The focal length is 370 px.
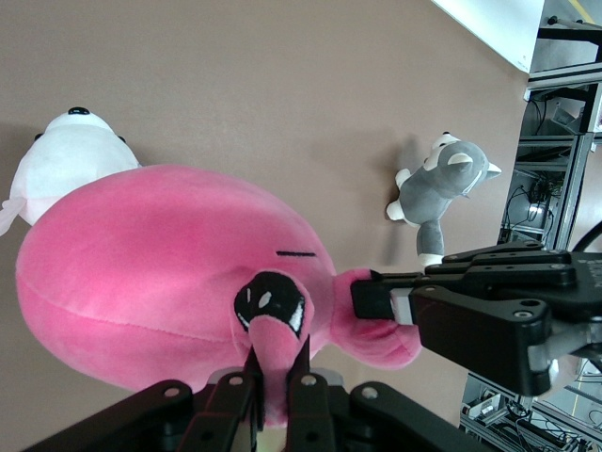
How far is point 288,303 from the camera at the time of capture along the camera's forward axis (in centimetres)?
14.3

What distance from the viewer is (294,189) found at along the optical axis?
62.6 centimetres

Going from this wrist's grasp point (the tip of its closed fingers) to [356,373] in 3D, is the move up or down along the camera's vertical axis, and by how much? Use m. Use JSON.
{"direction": "down", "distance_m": 0.258}

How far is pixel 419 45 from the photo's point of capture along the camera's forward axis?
754 mm

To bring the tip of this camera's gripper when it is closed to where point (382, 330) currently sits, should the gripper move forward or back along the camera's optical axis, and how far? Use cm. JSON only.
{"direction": "forward", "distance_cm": 3.0}

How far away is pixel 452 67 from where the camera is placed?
0.837 meters

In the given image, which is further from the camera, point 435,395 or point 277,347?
point 435,395

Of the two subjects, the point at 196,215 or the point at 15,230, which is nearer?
the point at 196,215

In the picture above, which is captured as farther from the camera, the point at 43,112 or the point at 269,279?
the point at 43,112

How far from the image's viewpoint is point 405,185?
74.4 centimetres

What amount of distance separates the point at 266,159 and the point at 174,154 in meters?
0.146

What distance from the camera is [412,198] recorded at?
2.385 ft

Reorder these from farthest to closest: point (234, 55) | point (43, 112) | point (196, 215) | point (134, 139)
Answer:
point (234, 55), point (134, 139), point (43, 112), point (196, 215)

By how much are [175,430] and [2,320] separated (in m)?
0.430

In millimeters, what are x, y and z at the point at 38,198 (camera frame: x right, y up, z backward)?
(-212, 25, -289)

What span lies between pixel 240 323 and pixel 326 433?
66mm

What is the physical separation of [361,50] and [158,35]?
36.5 centimetres

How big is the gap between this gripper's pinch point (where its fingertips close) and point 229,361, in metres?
0.025

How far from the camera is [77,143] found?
0.294 meters

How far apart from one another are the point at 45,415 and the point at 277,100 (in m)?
0.535

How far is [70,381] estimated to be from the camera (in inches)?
18.20

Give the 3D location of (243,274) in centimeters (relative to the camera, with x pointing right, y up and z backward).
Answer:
(-2.9, -2.1, -17.3)

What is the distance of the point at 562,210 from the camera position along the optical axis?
1529 millimetres

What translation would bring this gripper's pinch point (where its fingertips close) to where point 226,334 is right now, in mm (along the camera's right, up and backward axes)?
(-25, 15, -1)

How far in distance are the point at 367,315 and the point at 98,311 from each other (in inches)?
5.21

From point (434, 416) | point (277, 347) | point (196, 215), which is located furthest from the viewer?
point (196, 215)

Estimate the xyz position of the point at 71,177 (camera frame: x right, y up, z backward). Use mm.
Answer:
(-187, 42, -290)
